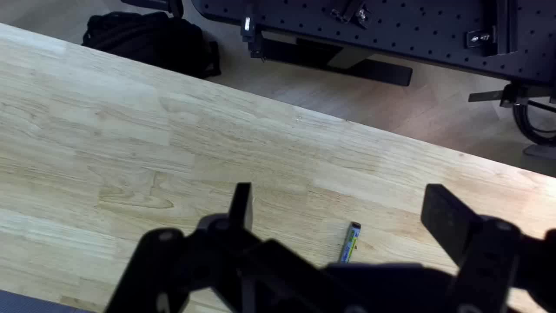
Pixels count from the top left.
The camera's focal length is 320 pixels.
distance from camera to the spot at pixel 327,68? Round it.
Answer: 1.24 m
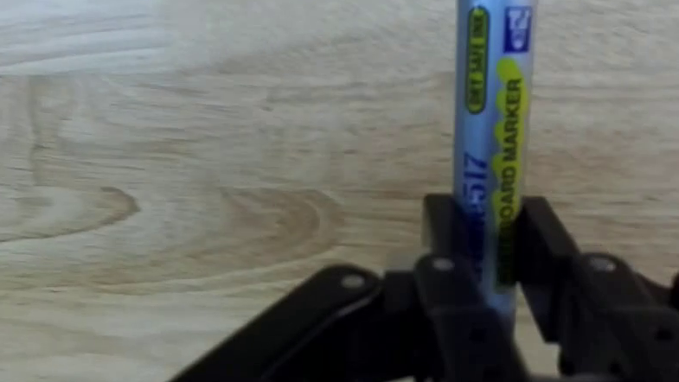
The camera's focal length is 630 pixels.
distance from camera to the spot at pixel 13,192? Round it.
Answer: 0.31 m
